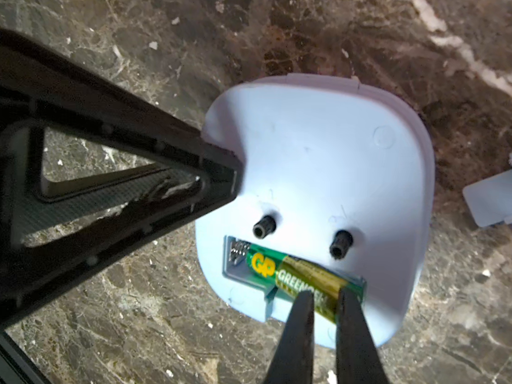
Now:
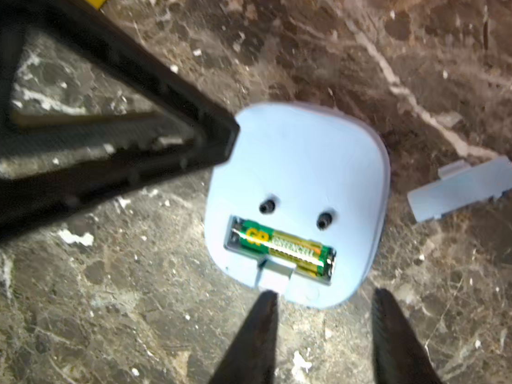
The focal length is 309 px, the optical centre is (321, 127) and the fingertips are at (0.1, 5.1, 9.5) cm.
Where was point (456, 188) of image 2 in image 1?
out of view
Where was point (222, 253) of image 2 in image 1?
[221, 281]
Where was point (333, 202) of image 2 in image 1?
[353, 216]
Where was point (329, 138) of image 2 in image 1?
[342, 127]
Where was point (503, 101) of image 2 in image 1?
out of view
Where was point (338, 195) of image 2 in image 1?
[359, 206]
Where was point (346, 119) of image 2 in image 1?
[366, 96]
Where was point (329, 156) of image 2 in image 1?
[344, 153]
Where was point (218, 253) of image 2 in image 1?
[217, 281]
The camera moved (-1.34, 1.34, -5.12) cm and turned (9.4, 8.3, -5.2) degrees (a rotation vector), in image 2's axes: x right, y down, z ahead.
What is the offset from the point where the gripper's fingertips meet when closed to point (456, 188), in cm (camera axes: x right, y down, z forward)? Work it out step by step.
Same point in image 1: out of view, so can't triangulate
Depth ≈ 17.4 cm
Right of the camera ≈ 7.6 cm
Down from the camera ≈ 3.2 cm
From the fingertips = (right, down, depth) − fingertips = (7.6, 3.2, 17.4) − (0.1, 5.1, 9.5) = (7.5, -1.9, 7.9) cm
Would closing now pinch that exact spot? no
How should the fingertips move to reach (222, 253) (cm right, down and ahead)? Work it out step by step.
Same point in image 1: (221, 281)
Lens distortion: small
Without the rotation = (221, 281) rotated by (-9.4, -8.3, 5.2) degrees = (136, 350)
Shift in y = 350 − 253 = 97 px
Pixels from centre = 350 − 127 = 223 px
Depth = (focal length × move down − pixels from centre × move ahead) / shift = (309 × 1.34 − 223 × (-5.12)) / 97 = (414.06 − (-1141.76)) / 97 = 1555.82 / 97 = 16.0 cm
Right of the camera ≈ -5.2 cm
Down from the camera ≈ 6.1 cm
From the fingertips = (right, down, depth) − fingertips = (-5.2, 6.1, 16.0) − (0.1, 5.1, 9.5) = (-5.3, 1.0, 6.5) cm
Would closing now pinch that exact spot? no
